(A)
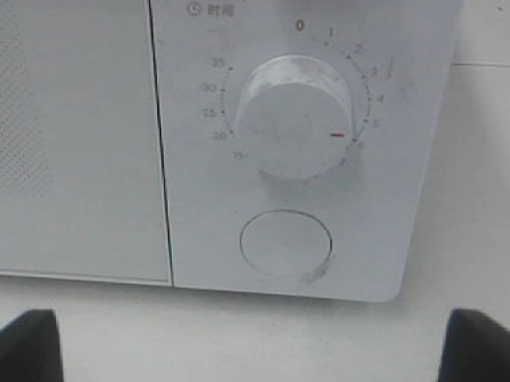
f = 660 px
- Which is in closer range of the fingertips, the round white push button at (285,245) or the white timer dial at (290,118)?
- Of the round white push button at (285,245) and the white timer dial at (290,118), the one with less distance to the fingertips is the white timer dial.
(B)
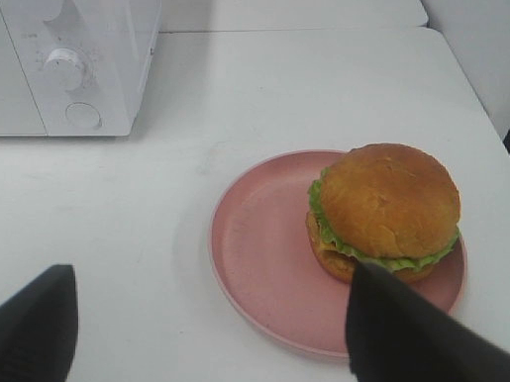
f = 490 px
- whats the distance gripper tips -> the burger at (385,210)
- Right now, the burger at (385,210) is 0.259 m from the gripper tips.
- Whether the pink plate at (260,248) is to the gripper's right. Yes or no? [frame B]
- Yes
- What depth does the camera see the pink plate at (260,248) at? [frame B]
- The camera is separated from the pink plate at (260,248) by 0.439 m.
